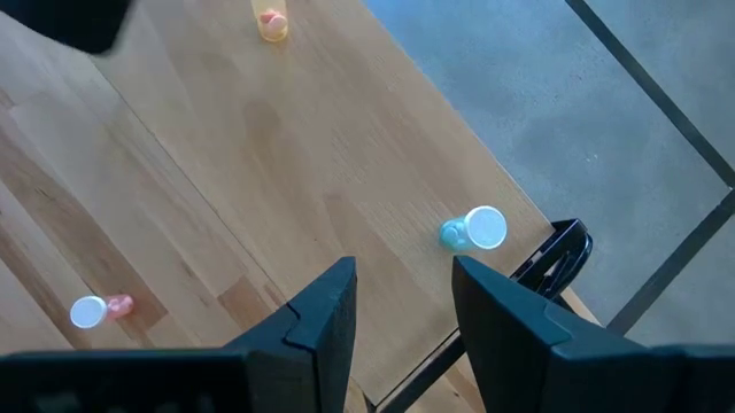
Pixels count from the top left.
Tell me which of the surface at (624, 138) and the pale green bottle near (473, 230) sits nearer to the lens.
The pale green bottle near (473, 230).
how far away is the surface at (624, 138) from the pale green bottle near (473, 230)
154.3 centimeters.
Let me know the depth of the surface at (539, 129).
138.9 centimeters.
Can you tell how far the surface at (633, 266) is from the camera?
136.3 centimeters.
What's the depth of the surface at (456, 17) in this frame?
141.2 centimeters.
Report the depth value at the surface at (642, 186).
142.1 centimeters.
